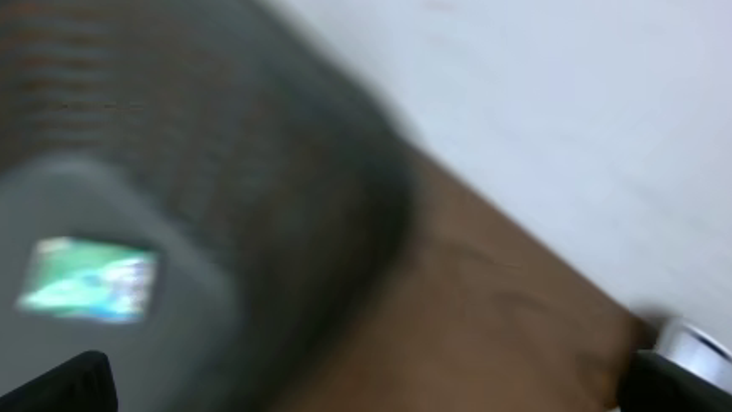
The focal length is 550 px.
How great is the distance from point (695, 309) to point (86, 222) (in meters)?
0.635

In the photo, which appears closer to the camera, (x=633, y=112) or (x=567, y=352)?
(x=633, y=112)

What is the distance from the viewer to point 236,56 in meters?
0.317

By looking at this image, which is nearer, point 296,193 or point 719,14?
point 296,193

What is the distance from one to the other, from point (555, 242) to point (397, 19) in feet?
1.051

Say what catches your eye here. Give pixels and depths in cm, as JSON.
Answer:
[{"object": "green-and-white pack", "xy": [88, 279], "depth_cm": 43.0}]

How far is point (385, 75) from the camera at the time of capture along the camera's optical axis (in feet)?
2.025

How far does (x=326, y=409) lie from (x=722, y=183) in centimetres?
41.8

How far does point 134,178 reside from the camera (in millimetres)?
457

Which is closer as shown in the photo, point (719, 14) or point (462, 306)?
point (719, 14)

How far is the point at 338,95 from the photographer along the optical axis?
0.992ft

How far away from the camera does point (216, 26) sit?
1.024 feet

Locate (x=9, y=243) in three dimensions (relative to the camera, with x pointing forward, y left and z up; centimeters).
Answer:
(42.1, 27.6, -2.9)

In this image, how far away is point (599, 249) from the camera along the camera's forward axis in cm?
63.1

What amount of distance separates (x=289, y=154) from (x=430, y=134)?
1.096 feet

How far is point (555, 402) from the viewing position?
57.7cm

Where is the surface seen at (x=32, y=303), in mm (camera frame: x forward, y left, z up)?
(408, 249, -73)

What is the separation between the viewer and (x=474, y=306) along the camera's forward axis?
1.950 ft
